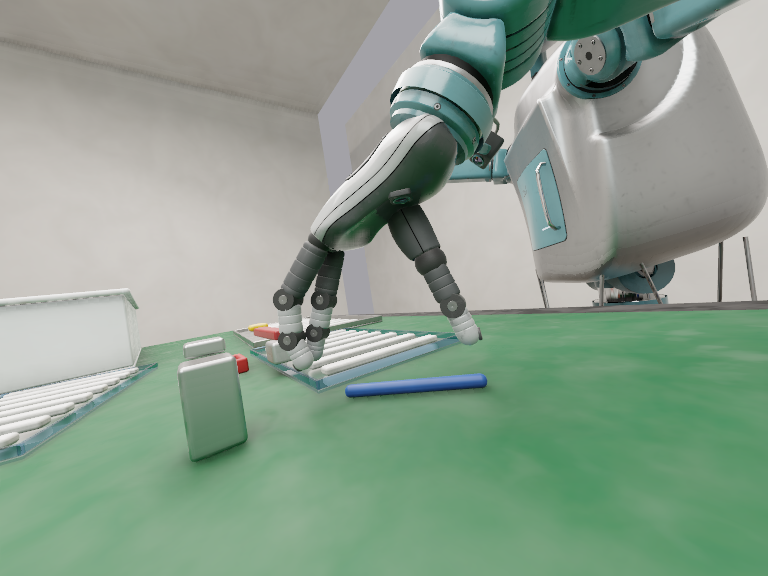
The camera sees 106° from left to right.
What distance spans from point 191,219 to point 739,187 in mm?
3445

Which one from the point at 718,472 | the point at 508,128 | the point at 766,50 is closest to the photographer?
the point at 718,472

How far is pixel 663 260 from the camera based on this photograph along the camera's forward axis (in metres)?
0.490

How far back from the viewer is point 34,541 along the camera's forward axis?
109 mm

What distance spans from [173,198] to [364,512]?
3.462m

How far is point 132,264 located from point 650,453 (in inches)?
132.92

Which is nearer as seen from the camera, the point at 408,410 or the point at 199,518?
the point at 199,518

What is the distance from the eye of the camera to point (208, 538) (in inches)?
3.81

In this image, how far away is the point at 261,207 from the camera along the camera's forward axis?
320.3 centimetres

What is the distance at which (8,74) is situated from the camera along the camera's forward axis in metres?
2.229

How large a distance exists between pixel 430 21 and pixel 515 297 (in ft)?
8.560

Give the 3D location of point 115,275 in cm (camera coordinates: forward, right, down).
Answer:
(246.9, -231.2, -10.8)

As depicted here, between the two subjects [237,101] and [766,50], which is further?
[237,101]

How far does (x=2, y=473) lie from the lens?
0.172 m

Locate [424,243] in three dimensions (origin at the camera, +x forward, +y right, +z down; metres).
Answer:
(0.195, 0.028, -0.030)

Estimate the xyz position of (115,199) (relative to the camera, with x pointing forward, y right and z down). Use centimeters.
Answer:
(251.5, -235.5, -77.6)

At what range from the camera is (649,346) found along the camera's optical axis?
219mm

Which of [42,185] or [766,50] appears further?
[42,185]

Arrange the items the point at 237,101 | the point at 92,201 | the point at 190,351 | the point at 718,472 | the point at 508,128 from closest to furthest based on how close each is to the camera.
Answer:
the point at 718,472 < the point at 190,351 < the point at 508,128 < the point at 92,201 < the point at 237,101

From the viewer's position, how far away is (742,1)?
0.910 feet

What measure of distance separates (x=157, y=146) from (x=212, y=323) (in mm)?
1757

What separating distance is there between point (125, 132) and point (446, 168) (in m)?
3.652

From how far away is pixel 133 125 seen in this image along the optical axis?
2633 millimetres
